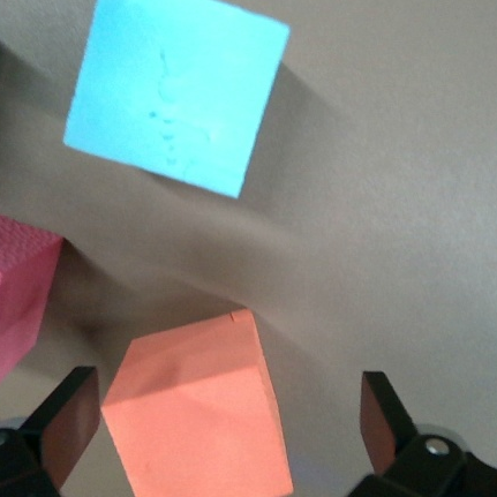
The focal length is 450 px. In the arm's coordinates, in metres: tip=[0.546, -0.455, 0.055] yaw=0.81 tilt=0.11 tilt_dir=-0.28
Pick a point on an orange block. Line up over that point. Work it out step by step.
Orange block: at (189, 409)
Spot straight below the gripper: (230, 387)
Gap right in the image ≈ -0.016 m
Gap up in the image ≈ -0.009 m
Image right, in the arm's axes = (cos(yaw), sin(yaw)) = (cos(0.81), sin(0.81)) = (0.689, 0.724)
Image up, in the arm's axes = (-sin(yaw), cos(yaw)) = (-0.724, 0.689)
Move = gap right * image right + gap up * image up = -0.016 * (0.689, 0.724) + (-0.009) * (-0.724, 0.689) = (-0.005, -0.018) m
New position = tip + move = (0.546, -0.455) + (-0.005, -0.018) = (0.541, -0.473) m
Length of the move = sqrt((-0.005)^2 + (-0.018)^2) = 0.019 m
Lined up before the move (within 0.02 m)? 0.019 < 0.02, so yes
